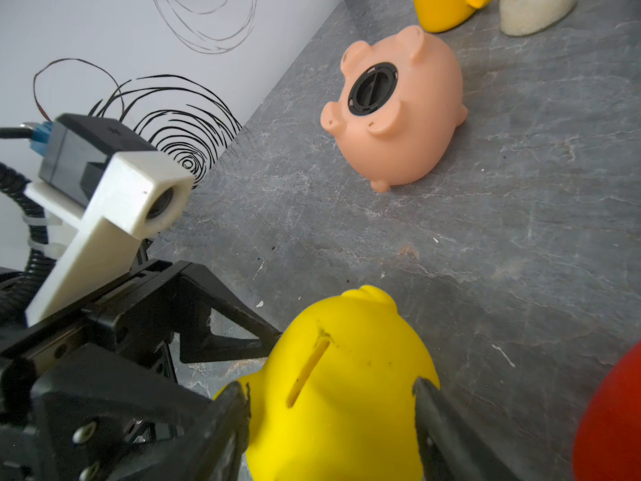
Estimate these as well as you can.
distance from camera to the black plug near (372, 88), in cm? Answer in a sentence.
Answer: The black plug near (372, 88) lies at roughly 21.3 cm from the camera.
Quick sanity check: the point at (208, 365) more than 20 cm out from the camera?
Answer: Yep
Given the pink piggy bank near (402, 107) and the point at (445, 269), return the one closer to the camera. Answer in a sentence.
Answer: Of the point at (445, 269) and the pink piggy bank near (402, 107), the one nearer the lens is the pink piggy bank near (402, 107).
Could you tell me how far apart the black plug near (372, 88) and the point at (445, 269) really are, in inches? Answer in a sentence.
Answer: In the real scene, the black plug near (372, 88) and the point at (445, 269) are separated by 5.8 in, point to point.
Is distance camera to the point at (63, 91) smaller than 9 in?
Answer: Nope
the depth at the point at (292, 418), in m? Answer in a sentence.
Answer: Measured from the camera, the point at (292, 418) is 0.117 m away.
